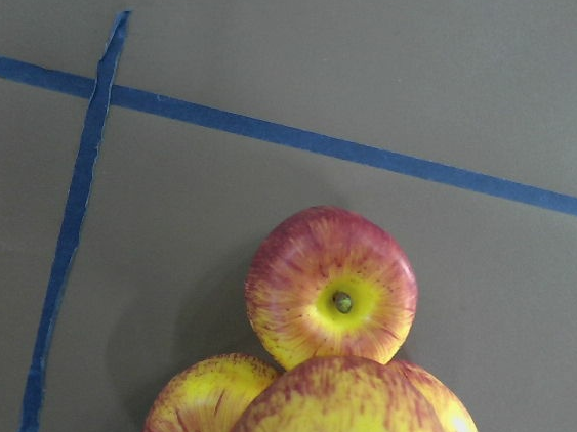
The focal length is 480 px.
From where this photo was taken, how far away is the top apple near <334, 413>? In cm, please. 12.2 centimetres
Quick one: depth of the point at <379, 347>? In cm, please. 17.8 centimetres
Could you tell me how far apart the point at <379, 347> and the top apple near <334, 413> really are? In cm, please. 6.0 centimetres
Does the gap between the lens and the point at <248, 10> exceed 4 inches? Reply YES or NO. YES
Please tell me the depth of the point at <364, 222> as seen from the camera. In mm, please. 184 millimetres
